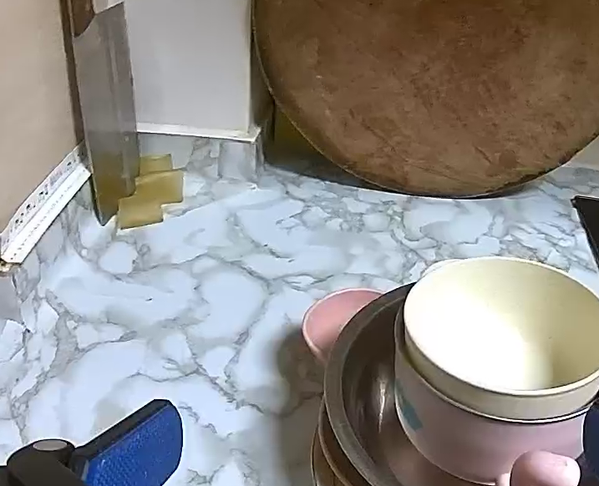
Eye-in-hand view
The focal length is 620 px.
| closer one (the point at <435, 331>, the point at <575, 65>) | The point at <435, 331> |
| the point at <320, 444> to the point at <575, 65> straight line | 437 mm |
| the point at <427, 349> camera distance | 286 mm |
